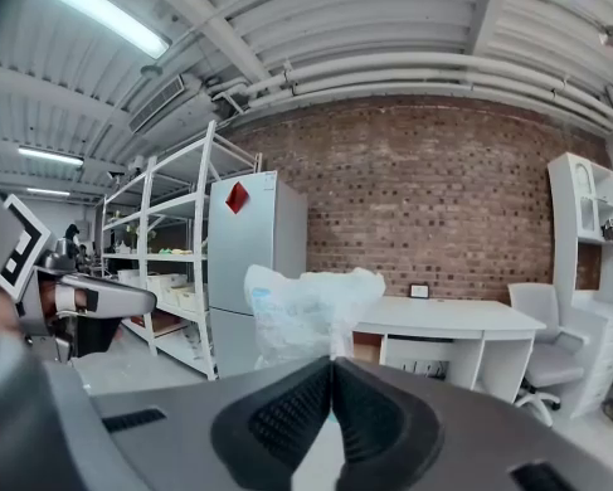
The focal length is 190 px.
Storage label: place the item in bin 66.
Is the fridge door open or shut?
It is shut.

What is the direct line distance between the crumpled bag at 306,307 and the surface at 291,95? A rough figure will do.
about 196 cm

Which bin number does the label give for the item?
The label says bin 66.

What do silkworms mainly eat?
Mulberry leaves

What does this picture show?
A robot gripper is near a pale plastic bag in a room with a brick wall, a fridge, metal shelves, a white desk and an office chair.

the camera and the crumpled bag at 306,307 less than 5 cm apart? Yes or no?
no

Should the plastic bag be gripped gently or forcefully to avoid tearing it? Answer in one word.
Gently

